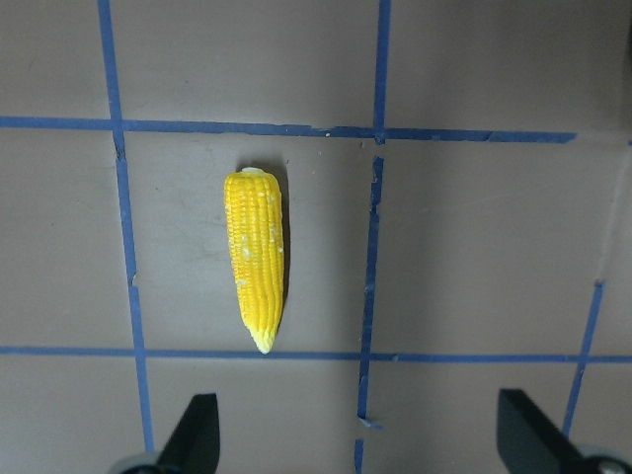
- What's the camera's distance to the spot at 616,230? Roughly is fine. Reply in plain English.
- Estimated at 455 millimetres.
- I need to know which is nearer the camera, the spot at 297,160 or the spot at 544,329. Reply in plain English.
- the spot at 297,160
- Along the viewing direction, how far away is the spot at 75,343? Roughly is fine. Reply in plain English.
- 483 millimetres or so.
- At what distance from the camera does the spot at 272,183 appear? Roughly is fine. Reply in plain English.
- About 408 millimetres from the camera.
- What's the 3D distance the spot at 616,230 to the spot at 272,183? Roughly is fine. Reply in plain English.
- Estimated: 345 millimetres.
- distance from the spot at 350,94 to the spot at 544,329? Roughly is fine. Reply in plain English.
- Close to 323 millimetres.
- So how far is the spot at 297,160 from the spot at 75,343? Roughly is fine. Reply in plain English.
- 307 millimetres
